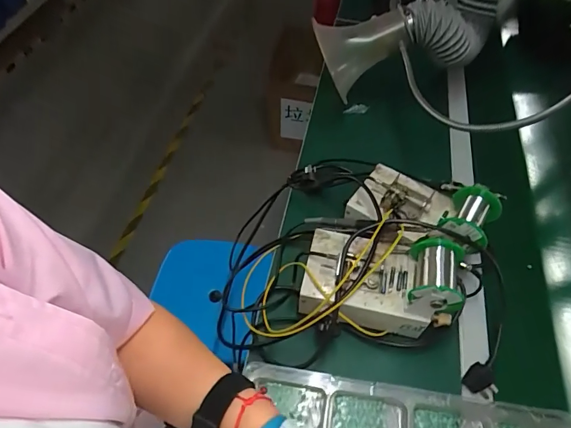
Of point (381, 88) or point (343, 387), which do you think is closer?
point (343, 387)

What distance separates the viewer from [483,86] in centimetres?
130.9

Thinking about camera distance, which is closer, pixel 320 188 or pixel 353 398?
pixel 353 398

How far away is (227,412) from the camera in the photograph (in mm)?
312

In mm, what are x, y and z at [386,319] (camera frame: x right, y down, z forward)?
(140, 146, 544)

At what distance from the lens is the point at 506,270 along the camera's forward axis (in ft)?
2.301

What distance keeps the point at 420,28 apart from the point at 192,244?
2.216 feet

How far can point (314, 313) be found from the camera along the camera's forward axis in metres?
0.531

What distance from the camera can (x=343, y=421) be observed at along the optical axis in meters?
0.476

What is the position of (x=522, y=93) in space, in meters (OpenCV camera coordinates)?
(0.766, -0.388, 1.249)

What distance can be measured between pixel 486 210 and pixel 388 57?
1.373ft

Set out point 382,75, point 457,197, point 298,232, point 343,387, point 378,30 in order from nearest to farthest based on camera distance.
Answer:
point 343,387, point 457,197, point 298,232, point 378,30, point 382,75

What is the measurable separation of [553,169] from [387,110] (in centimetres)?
72.6

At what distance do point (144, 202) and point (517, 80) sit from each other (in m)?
1.521

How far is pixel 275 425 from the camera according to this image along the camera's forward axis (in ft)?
1.010

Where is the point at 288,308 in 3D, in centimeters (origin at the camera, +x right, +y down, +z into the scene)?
(0.6, 14.3, 60.6)

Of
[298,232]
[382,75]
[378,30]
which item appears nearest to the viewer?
[298,232]

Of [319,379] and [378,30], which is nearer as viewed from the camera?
[319,379]

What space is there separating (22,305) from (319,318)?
371mm

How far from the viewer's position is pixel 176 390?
0.343 meters

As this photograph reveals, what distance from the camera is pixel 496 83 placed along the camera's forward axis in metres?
1.285

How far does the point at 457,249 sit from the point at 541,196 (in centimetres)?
95.7

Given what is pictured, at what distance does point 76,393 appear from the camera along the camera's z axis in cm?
22.1
